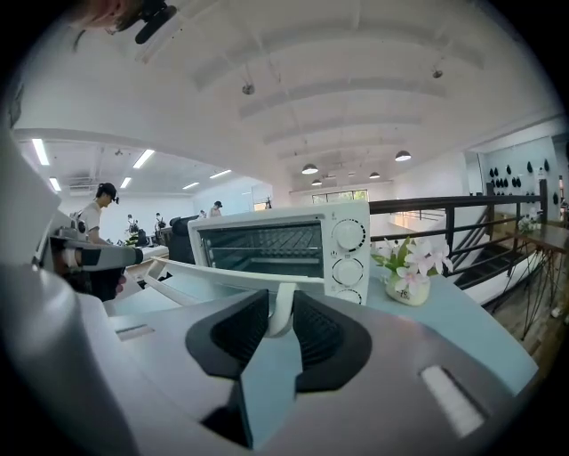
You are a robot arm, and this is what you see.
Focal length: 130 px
- What is the direct line distance between point [186, 156] and point [356, 269]? Use metres.
- The distance from point [186, 156] to point [356, 269] is 2.78 m.
- What is the direct line distance between point [224, 124] and point [371, 154]? Use metres.
- The distance from point [224, 124] to point [371, 154] is 5.26 m.
- What is the direct line distance between point [368, 165] and point [233, 199]? Use metres.
- The distance from point [368, 165] to point [233, 199] is 5.87 m.
